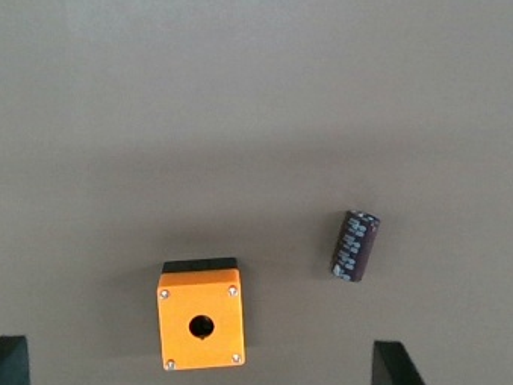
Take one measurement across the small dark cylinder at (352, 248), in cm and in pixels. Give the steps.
Physical size ≈ 6.8 cm
Opposite edges: (343, 280), (364, 212)
Size in the image = √((364 - 343)² + (280 - 212)²) = 71 px
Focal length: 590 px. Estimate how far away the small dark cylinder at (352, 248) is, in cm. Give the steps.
Depth = focal length · physical size / size in the image = 590 · 6.8 / 71 = 56.5 cm
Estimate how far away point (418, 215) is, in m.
0.569
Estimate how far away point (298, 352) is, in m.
0.585
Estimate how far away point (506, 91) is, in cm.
55.3
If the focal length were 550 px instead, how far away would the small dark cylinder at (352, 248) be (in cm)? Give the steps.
Depth = focal length · physical size / size in the image = 550 · 6.8 / 71 = 52.7 cm
